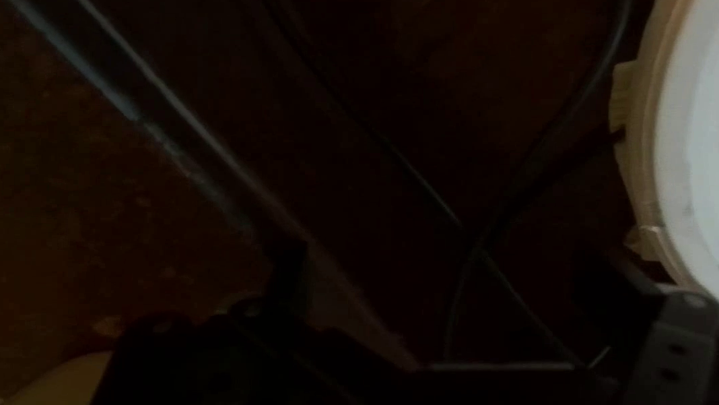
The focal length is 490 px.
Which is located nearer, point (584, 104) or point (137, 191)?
point (137, 191)

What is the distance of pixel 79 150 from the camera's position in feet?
0.458

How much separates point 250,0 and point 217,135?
81mm

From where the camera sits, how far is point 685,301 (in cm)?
11.8

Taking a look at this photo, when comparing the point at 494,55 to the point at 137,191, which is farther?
the point at 494,55

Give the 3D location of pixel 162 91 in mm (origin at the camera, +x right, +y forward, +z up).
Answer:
(-53, 133, 30)

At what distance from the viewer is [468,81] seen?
25.0 centimetres

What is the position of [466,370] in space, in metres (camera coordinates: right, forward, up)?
(0.021, 0.098, -0.033)

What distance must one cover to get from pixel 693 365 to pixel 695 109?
102 millimetres

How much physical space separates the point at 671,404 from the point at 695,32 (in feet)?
0.376

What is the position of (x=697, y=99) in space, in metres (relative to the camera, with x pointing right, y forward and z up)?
(0.105, 0.156, 0.032)

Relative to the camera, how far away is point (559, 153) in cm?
26.3

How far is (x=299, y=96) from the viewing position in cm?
20.4

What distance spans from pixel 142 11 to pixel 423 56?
143mm

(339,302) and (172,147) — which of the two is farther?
(339,302)

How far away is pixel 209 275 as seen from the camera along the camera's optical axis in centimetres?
17.1

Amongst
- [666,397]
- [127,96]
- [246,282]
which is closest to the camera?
[666,397]

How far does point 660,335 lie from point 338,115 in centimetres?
16.4

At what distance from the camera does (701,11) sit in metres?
0.140

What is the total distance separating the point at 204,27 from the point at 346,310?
0.111 meters

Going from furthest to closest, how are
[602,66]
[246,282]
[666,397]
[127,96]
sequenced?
[602,66] > [246,282] > [127,96] > [666,397]

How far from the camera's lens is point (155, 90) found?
13.1cm

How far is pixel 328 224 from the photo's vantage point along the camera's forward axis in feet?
0.610
